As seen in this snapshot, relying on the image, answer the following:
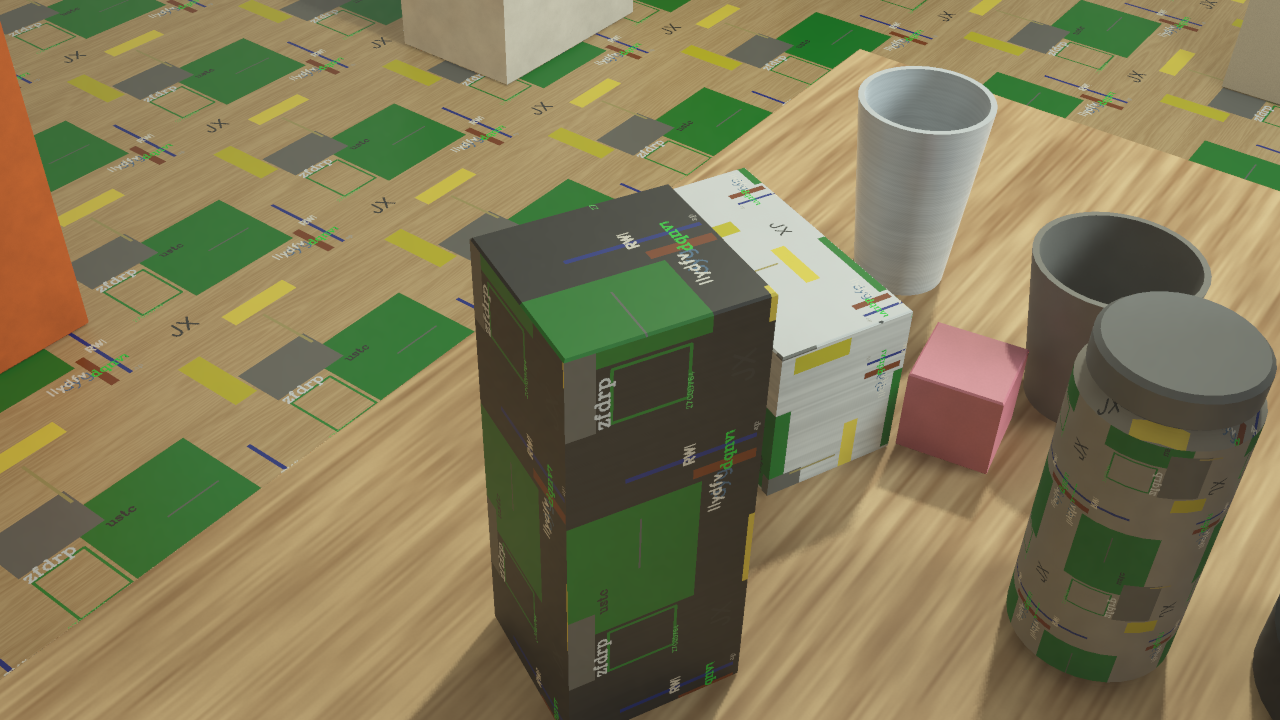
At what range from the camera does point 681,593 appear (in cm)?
48.1

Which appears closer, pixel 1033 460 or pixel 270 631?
pixel 270 631

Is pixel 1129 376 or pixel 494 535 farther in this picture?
pixel 494 535

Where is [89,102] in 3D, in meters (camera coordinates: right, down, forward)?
(-0.894, -0.418, 2.257)

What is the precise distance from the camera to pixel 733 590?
49.5 cm

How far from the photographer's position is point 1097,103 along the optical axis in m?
2.331

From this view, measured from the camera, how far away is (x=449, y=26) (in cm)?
233.9

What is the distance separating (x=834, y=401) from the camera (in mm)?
588

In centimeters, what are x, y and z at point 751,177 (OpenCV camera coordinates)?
(5.3, -8.6, 65.5)

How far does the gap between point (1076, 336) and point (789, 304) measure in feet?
0.425

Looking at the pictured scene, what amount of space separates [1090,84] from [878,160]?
1873mm

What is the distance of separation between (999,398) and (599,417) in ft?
0.813

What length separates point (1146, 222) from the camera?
63.4 cm

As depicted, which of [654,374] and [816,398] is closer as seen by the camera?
[654,374]

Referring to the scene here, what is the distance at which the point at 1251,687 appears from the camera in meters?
0.531

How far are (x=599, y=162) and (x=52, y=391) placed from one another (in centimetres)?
86.6

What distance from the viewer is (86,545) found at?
4.995 feet
